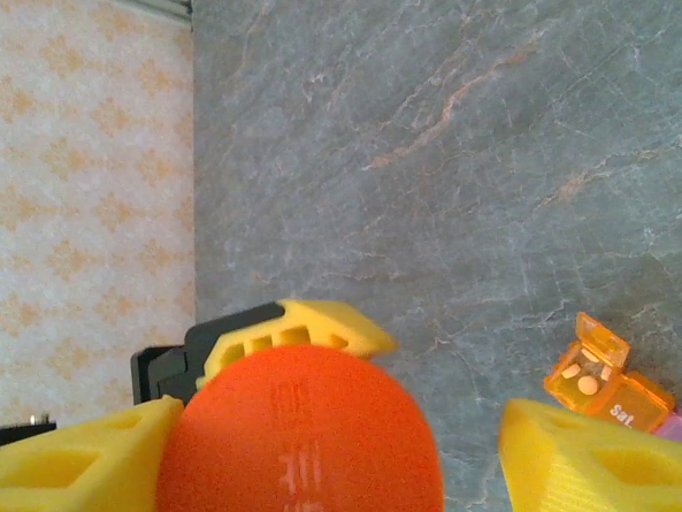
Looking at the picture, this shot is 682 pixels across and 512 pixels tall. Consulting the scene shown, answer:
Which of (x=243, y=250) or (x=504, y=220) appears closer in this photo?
(x=504, y=220)

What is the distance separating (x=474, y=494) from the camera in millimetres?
342

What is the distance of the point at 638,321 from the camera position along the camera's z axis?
258mm

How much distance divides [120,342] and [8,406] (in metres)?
0.155

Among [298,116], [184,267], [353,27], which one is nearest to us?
[353,27]

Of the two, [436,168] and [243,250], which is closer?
[436,168]

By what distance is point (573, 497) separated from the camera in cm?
6.7

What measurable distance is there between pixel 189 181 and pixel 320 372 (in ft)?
2.415

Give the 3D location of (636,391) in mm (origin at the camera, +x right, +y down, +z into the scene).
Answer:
(160, 73, 240)

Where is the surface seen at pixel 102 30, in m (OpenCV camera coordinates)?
(-0.351, -0.333, 0.656)

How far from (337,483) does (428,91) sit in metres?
0.340

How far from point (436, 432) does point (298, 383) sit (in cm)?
32.3

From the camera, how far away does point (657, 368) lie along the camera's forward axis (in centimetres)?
25.2

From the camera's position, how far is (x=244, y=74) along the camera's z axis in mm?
562

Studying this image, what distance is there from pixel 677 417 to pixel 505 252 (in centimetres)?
13.5

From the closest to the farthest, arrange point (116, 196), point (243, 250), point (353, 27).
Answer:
point (353, 27)
point (243, 250)
point (116, 196)

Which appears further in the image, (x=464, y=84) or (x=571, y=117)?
(x=464, y=84)

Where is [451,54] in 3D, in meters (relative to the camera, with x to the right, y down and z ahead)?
(0.085, -0.155, 0.342)

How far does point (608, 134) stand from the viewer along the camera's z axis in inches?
10.42

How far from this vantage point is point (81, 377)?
2.158 ft

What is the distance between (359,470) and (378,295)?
1.100ft

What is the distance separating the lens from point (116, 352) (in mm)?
690

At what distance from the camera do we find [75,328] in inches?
25.62
